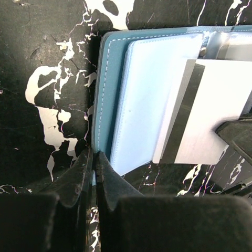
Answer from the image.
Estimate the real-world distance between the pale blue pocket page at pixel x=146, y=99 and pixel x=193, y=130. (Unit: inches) 2.2 in.
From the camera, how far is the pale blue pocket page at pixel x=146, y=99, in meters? 0.135 m.
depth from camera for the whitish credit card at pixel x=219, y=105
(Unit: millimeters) 163 mm.
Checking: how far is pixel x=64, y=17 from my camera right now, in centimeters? 9.7 cm.
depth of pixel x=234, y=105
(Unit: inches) 6.5 in.
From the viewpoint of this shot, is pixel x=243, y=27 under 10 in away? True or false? True.
